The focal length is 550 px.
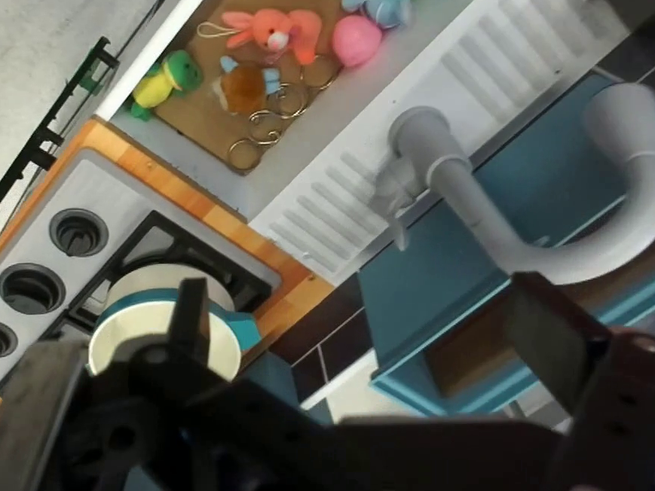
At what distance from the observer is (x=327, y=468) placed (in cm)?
7.5

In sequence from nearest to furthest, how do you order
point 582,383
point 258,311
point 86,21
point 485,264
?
point 582,383, point 485,264, point 258,311, point 86,21

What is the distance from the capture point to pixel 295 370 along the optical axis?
0.517 m

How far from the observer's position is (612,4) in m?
0.425

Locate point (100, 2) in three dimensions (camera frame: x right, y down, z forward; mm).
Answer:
(-357, -383, 835)

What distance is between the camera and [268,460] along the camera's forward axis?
3.12 inches

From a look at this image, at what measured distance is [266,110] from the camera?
0.542 meters

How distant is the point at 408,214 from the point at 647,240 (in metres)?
0.193

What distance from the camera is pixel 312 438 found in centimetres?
8.3

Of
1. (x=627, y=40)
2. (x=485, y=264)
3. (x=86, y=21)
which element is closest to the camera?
(x=485, y=264)

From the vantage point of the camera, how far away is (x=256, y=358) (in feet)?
1.745

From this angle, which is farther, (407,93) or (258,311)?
(258,311)

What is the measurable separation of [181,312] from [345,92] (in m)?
0.411

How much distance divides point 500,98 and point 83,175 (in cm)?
34.5

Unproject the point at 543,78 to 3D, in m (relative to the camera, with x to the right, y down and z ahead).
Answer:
(0.170, -0.133, 0.456)

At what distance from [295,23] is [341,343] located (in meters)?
0.280

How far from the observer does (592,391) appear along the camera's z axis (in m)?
0.100

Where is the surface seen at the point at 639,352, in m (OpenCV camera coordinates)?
(0.064, 0.022, 0.122)

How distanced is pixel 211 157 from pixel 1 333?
26.4 centimetres

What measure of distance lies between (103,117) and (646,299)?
1.358 feet

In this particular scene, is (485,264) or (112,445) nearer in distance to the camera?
(112,445)

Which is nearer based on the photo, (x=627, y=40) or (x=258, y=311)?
(x=627, y=40)

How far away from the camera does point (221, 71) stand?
50.8cm
